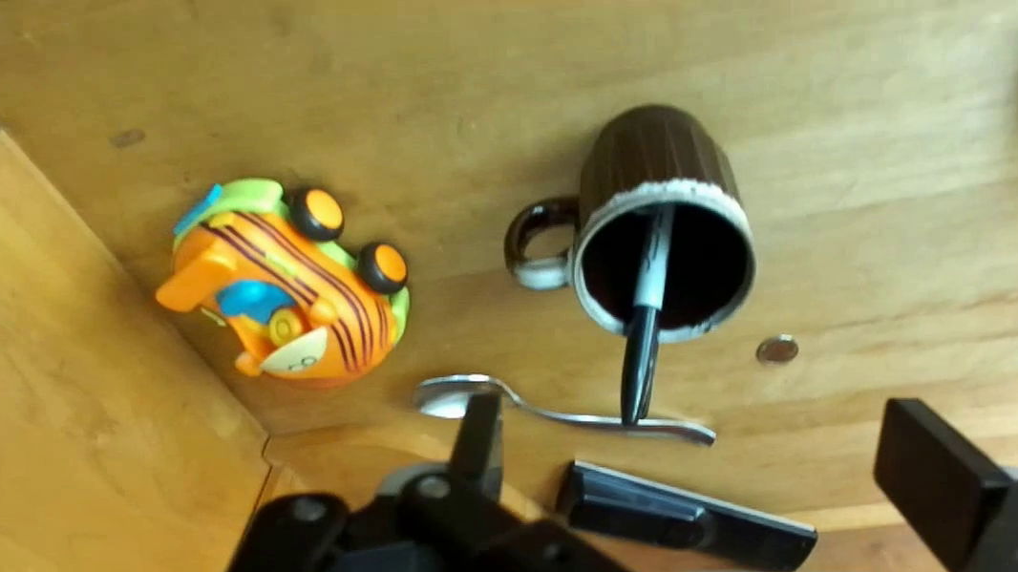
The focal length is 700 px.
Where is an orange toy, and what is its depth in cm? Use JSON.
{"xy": [345, 306], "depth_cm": 32.7}
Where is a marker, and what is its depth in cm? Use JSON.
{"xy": [652, 272], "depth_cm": 28.3}
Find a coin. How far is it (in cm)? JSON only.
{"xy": [777, 349], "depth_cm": 42.1}
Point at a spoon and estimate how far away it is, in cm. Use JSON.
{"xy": [568, 417], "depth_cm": 46.6}
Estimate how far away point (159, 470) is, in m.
0.40
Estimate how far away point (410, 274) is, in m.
0.39
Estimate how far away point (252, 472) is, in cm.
47.6
